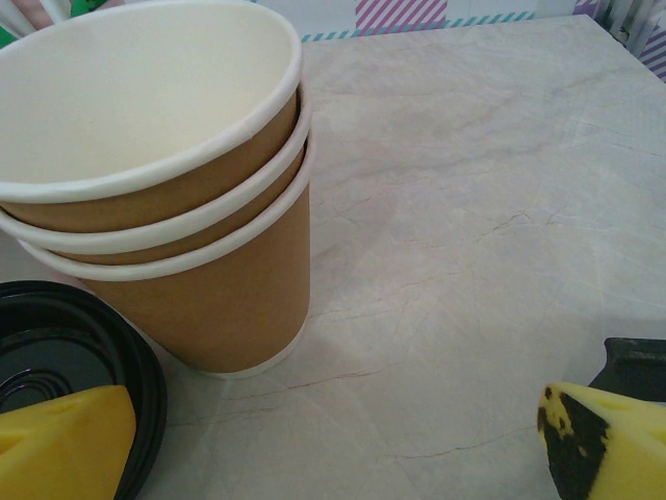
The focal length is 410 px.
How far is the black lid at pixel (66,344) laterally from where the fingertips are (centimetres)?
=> left: 9.7 centimetres
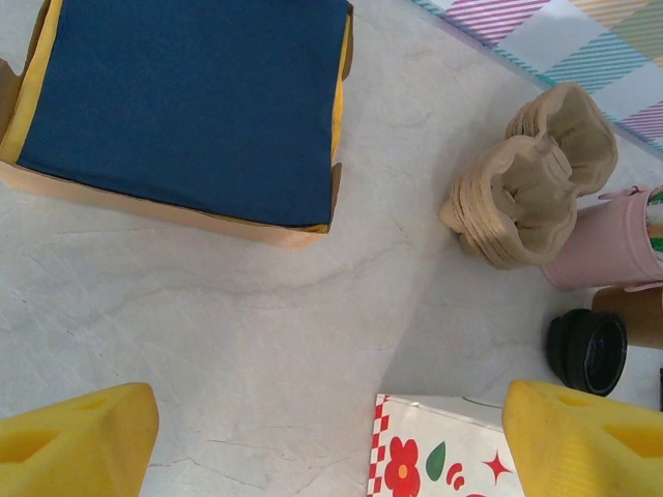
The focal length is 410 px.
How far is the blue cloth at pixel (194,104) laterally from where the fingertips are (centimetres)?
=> left: 9.4 centimetres
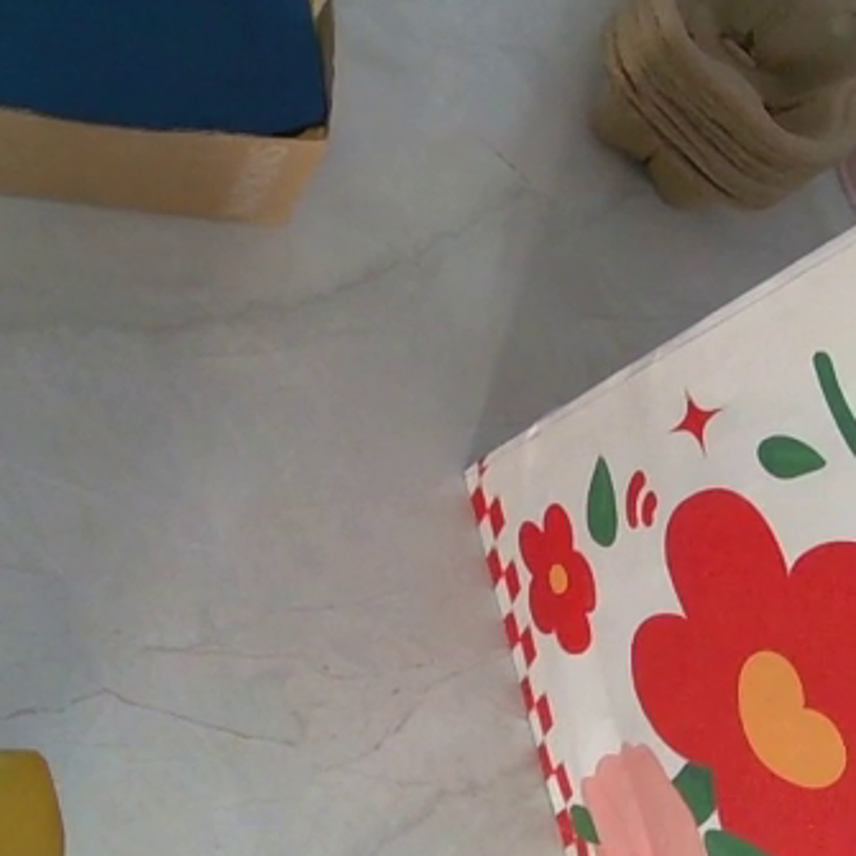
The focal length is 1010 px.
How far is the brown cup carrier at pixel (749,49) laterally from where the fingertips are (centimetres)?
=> right: 13.0 centimetres
